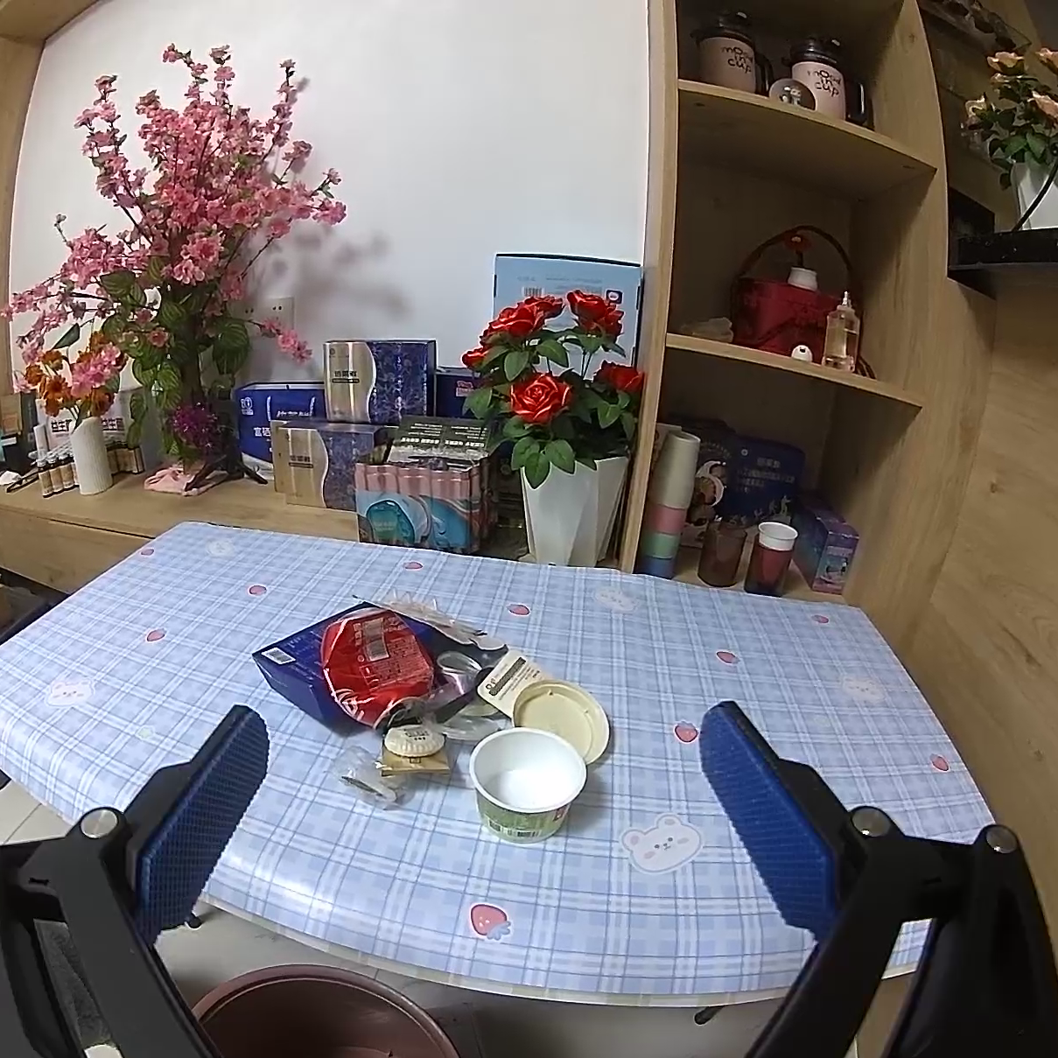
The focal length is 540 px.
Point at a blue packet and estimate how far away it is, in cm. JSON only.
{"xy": [302, 669], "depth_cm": 47.2}
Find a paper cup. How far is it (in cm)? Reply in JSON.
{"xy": [529, 783], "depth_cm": 40.5}
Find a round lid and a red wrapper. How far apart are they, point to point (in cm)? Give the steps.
Round lid: pixel (560, 711), depth ≈ 48.6 cm
Red wrapper: pixel (378, 655), depth ≈ 47.2 cm
Gap across the image ≈ 17.5 cm
Depth gap = 48.6 − 47.2 = 1.4 cm
Distance = √(gap across the image² + depth gap²) = √(17.5² + 1.4²) = 17.6 cm
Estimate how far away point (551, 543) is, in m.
0.826
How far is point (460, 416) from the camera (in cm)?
100.6
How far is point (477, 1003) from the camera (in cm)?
58.8
